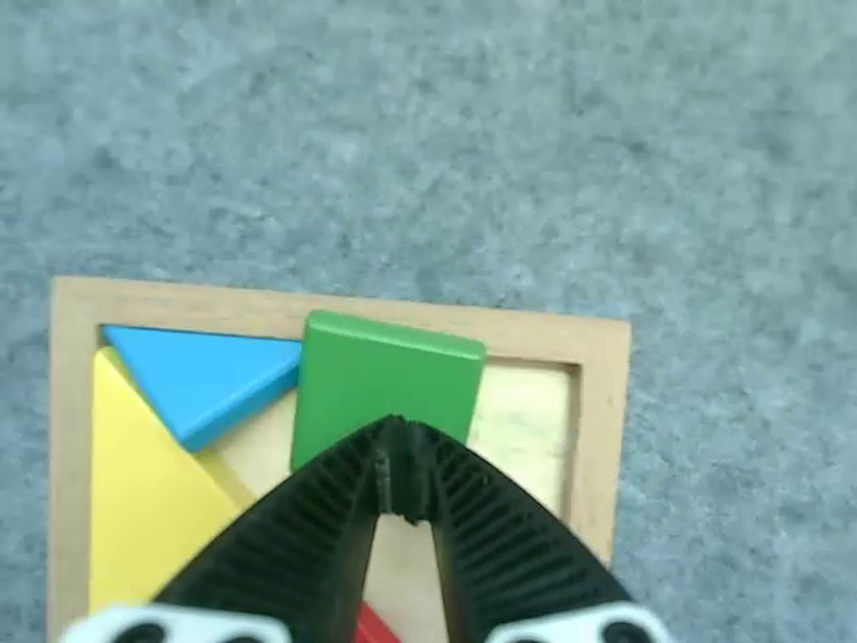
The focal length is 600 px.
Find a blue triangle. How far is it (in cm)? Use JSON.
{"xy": [201, 374], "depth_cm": 12.7}
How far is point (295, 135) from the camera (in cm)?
13.3
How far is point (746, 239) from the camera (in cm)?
12.8
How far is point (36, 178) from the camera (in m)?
0.14
